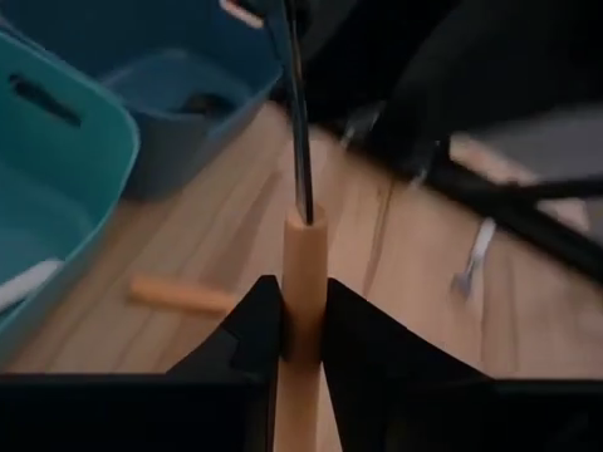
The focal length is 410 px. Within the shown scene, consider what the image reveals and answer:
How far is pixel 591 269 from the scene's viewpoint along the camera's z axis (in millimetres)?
582

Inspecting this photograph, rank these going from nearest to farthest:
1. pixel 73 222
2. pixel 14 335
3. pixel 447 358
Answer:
pixel 447 358, pixel 14 335, pixel 73 222

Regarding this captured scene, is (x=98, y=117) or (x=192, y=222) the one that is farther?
(x=192, y=222)

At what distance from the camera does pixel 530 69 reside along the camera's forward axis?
0.298 feet

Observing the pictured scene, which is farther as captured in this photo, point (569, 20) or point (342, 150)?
point (342, 150)

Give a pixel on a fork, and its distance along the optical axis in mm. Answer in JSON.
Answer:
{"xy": [304, 269], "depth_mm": 90}

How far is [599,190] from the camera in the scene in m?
0.500

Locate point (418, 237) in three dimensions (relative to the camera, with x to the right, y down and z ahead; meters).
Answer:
(0.138, 0.014, 0.495)

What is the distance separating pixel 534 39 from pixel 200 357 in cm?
9.2

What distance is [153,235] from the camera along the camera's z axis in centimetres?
35.1

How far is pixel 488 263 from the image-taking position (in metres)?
0.520

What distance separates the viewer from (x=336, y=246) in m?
0.432

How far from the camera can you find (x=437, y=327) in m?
0.424

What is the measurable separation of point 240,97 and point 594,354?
0.523m

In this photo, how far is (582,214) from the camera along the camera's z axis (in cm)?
67.8

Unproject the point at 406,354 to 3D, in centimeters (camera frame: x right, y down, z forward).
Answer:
(1.7, 2.1, 6.6)

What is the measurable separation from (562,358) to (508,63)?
19.36 inches

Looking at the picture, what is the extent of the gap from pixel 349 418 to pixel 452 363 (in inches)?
1.04
